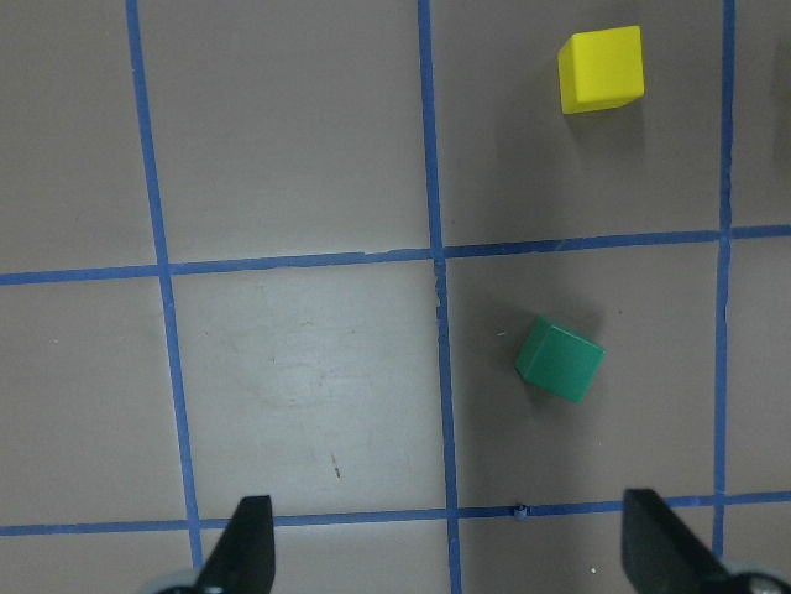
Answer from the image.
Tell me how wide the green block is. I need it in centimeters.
6
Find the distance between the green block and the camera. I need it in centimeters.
47
